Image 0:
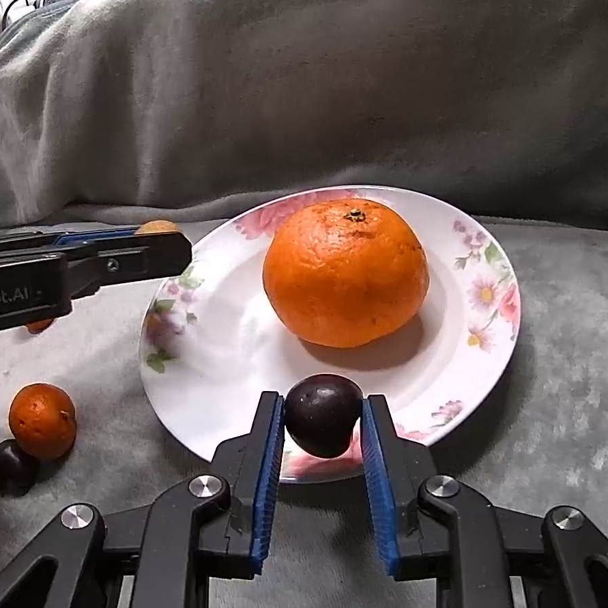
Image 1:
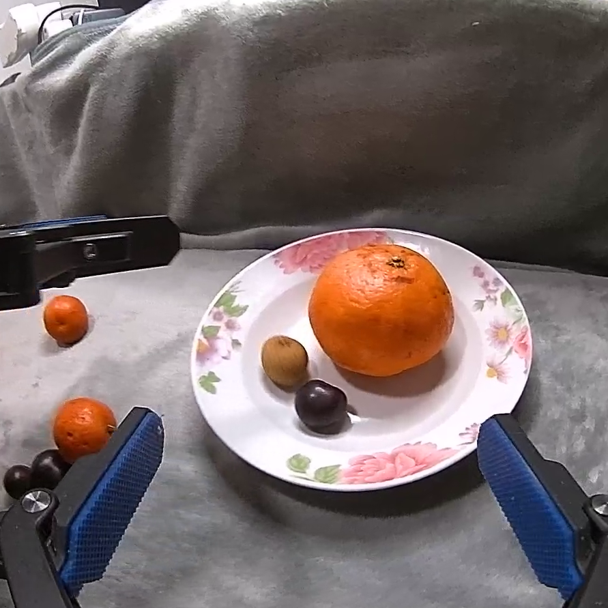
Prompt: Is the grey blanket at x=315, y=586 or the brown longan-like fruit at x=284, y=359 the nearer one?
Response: The grey blanket

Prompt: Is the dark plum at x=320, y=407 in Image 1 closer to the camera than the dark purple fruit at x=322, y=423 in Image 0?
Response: Nope

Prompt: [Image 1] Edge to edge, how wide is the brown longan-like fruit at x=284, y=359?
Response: About 2.5 cm

